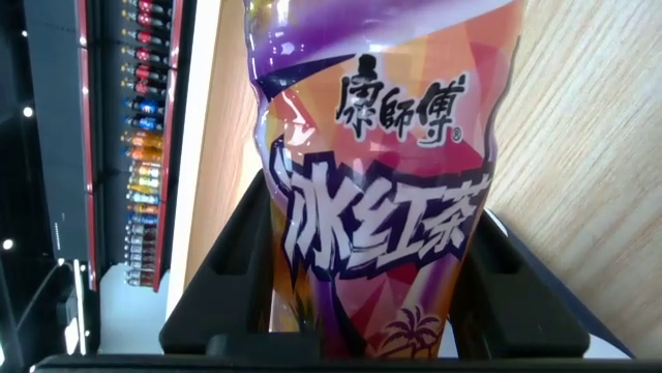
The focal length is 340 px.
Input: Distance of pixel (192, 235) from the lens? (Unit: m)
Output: That's 0.207 m.
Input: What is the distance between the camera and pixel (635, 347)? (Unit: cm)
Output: 14.7 cm from the camera.
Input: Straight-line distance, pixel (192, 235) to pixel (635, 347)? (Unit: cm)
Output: 22.9 cm or so.
